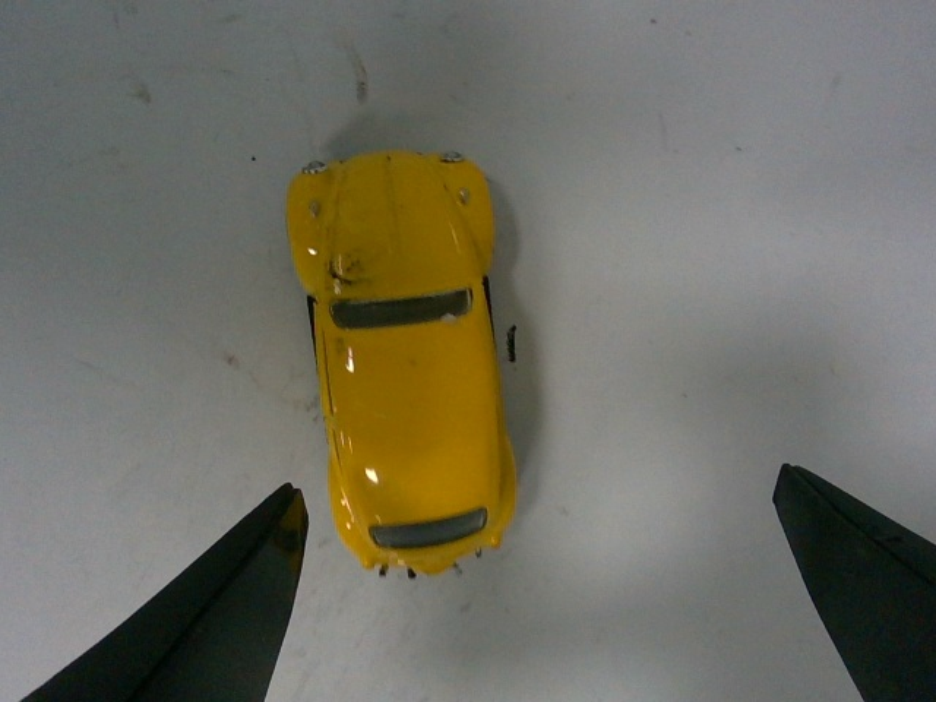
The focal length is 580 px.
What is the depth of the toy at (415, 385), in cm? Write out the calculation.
True size ≈ 9.5 cm
Edges: (379, 153), (444, 570)
Size in the image = sqrt((444 - 379)^2 + (570 - 153)^2) = 422 px
Depth = focal length * true size / size in the image = 580 * 9.5 / 422 = 13.1 cm
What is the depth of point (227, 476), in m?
0.147
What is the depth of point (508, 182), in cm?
16.1
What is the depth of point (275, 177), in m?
0.144
